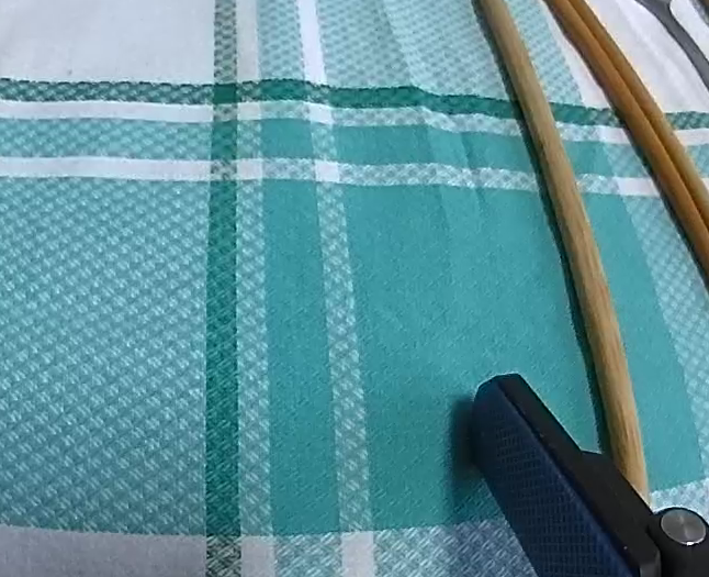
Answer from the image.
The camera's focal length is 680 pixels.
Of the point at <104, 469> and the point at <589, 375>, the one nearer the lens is the point at <104, 469>.
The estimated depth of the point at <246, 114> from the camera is 6 inches.
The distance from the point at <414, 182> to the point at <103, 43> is 3 inches.
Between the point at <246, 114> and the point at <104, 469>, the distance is 3 inches.
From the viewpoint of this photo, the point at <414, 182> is 6 inches away.
